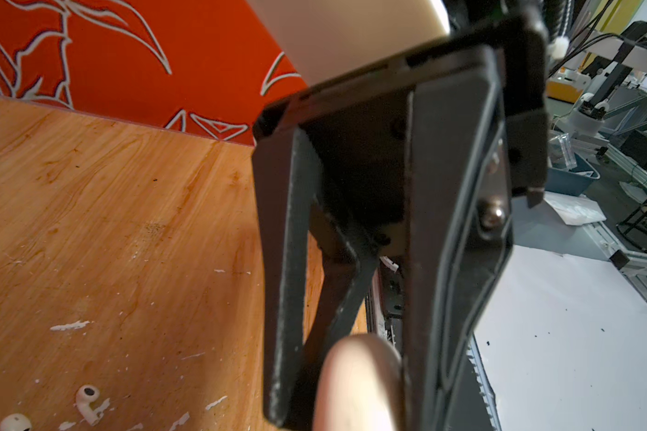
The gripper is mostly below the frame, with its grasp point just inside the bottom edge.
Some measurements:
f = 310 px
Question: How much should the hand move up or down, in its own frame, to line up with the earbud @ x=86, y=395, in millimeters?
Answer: 121mm down

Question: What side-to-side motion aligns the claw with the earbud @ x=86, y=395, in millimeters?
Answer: 218mm left

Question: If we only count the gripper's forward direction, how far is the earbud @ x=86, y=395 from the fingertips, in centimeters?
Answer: around 11cm

